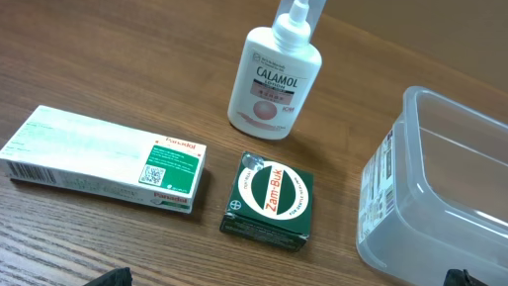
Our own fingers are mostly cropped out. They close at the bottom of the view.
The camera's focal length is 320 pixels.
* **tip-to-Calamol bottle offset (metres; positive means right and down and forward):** -0.006, -0.041, 0.185
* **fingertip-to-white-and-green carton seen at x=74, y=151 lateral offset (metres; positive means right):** -0.140
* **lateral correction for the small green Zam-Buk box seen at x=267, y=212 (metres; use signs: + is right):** -0.015
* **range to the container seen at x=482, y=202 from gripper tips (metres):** 0.314
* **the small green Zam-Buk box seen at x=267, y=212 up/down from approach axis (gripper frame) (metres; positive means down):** 0.054
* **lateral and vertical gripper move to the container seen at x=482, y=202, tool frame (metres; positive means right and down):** 0.203, 0.104
